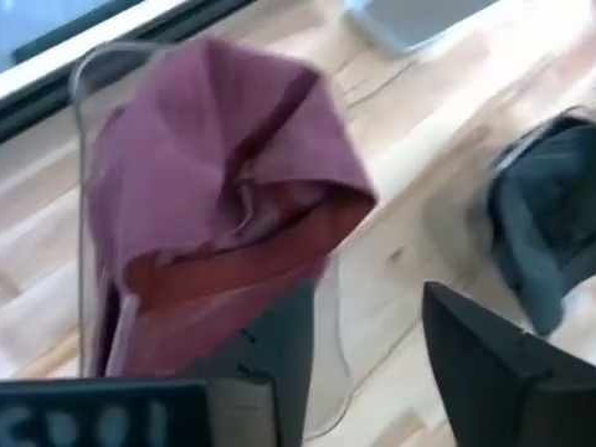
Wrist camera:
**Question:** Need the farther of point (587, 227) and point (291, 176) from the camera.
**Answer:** point (587, 227)

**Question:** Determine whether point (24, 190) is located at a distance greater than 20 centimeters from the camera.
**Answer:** yes

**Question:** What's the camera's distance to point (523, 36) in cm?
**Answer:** 49.0

